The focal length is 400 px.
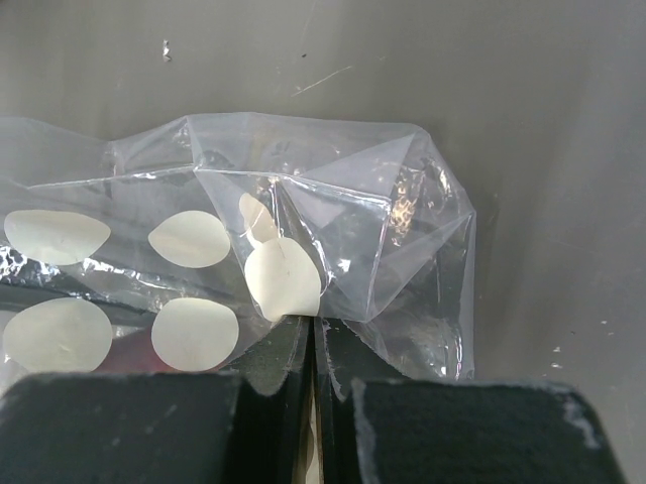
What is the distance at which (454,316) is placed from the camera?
12.8 centimetres

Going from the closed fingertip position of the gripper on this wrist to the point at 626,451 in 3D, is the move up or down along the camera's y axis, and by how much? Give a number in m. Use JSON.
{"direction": "down", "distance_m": 0.040}

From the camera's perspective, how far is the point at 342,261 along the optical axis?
0.12 metres

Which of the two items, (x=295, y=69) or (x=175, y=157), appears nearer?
(x=295, y=69)

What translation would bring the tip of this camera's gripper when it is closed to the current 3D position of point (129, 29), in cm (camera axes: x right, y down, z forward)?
(-7.9, -11.3, 1.9)

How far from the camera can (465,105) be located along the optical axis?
114 mm

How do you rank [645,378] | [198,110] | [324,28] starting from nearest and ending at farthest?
1. [645,378]
2. [324,28]
3. [198,110]

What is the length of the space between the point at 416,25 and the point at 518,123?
4.2cm

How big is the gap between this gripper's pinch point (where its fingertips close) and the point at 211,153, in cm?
6.7

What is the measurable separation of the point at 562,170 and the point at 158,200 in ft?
0.44

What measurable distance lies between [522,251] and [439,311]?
0.03m

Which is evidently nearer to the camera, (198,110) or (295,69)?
(295,69)

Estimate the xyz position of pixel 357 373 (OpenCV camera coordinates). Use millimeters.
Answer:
(7, 25, 76)

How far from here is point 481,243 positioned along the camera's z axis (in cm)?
12.0

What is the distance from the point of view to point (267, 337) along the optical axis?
0.324ft

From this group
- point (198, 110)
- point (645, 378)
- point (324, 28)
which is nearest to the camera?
point (645, 378)

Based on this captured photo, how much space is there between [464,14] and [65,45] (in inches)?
7.27

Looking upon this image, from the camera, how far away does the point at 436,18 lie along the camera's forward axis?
11.3 cm

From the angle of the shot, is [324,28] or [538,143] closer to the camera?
[538,143]

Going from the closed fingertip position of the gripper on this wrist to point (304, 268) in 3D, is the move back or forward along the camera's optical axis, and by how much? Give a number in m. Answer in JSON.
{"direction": "back", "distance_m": 0.027}

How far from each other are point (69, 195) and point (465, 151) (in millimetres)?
146

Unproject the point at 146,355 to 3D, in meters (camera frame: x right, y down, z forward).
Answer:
(-0.058, 0.036, 0.130)

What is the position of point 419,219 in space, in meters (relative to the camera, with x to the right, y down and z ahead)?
(0.030, -0.008, 0.124)

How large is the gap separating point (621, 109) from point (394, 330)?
87mm

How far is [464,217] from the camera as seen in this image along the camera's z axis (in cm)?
12.1

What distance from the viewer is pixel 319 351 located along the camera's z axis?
0.09 meters

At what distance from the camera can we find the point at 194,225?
0.14m
